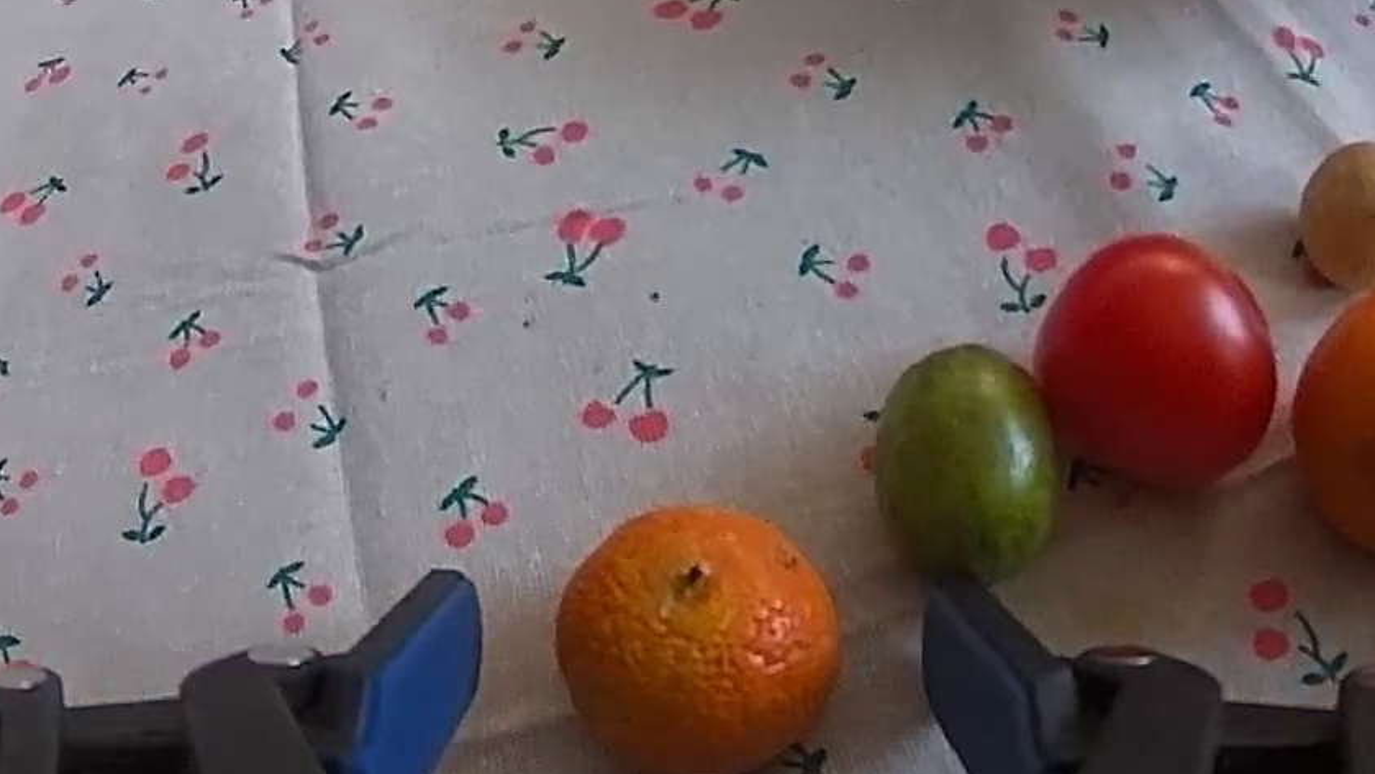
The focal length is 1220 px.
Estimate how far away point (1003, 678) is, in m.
0.110
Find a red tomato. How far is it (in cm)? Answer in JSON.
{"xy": [1151, 343], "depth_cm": 16.4}
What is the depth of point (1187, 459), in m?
0.166
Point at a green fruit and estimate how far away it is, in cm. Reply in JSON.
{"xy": [969, 478], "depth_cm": 16.4}
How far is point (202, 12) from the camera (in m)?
0.279
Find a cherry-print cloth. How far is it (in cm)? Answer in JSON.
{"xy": [487, 136], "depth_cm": 24.2}
